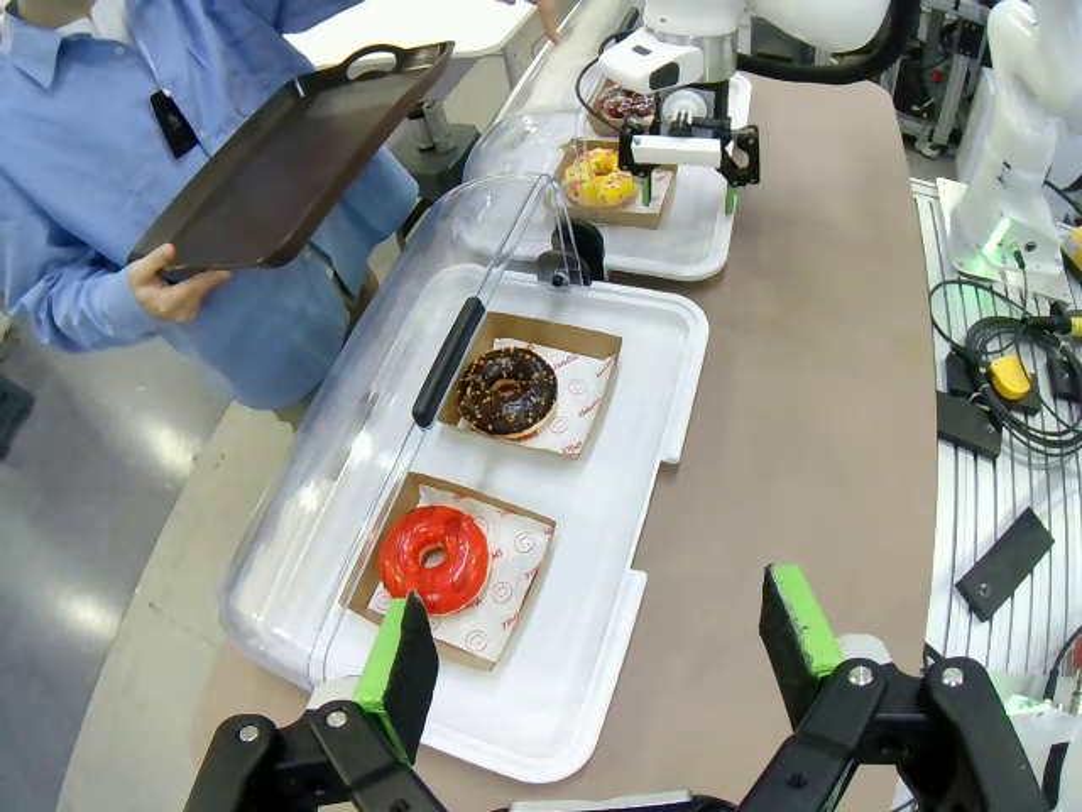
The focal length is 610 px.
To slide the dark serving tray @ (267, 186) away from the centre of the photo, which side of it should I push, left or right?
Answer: right
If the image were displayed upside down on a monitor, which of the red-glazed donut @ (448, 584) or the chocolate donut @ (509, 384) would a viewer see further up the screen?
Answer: the red-glazed donut
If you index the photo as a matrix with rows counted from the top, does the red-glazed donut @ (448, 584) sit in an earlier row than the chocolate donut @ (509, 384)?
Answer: no
